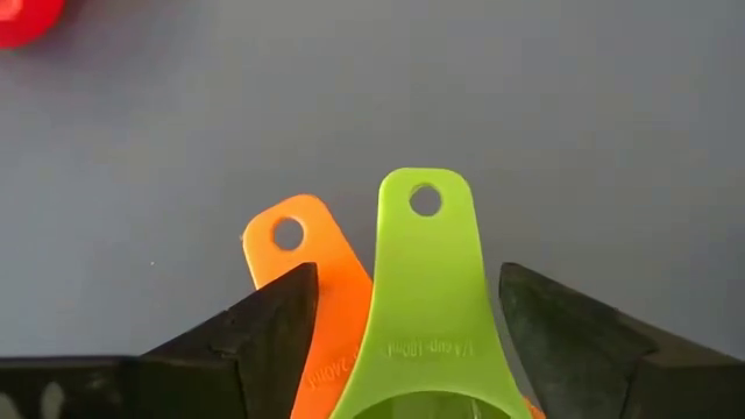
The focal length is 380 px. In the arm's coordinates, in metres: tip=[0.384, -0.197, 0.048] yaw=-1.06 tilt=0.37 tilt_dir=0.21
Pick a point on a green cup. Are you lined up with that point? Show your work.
Green cup: pixel (421, 279)
Spot straight below the gripper: (410, 278)
Offset right in the picture ~ 0.002 m
Offset up in the picture ~ 0.000 m
Picture right, in the arm's axes = (cos(yaw), sin(yaw)) = (cos(-1.06), sin(-1.06)) = (0.489, -0.872)
Picture up, in the arm's axes = (-sin(yaw), cos(yaw)) = (0.872, 0.489)
Move = offset right * picture right + offset up * picture up = 0.002 * (0.489, -0.872) + 0.000 * (0.872, 0.489) = (0.001, -0.002) m
Target = tip + move = (0.384, -0.197) + (0.001, -0.002) = (0.385, -0.199) m
Length of the move = sqrt(0.001**2 + (-0.002)**2) = 0.002 m
Lined up (within 0.02 m)? 0.002 < 0.02, so yes
